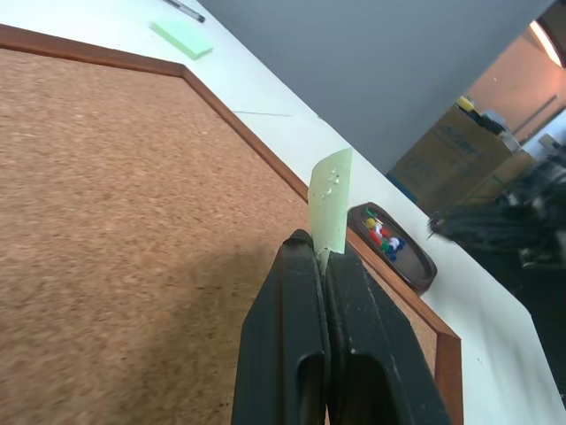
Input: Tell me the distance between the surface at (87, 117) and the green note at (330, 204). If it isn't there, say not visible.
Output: 13.2 cm
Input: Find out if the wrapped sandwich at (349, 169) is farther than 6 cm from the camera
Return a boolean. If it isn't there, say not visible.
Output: not visible
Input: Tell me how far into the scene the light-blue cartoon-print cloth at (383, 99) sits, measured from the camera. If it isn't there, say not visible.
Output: not visible
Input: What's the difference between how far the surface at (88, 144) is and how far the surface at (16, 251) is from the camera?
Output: 5.0 cm
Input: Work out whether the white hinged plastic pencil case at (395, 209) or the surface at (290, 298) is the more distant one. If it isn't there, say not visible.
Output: not visible
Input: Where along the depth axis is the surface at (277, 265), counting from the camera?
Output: 7.8 cm
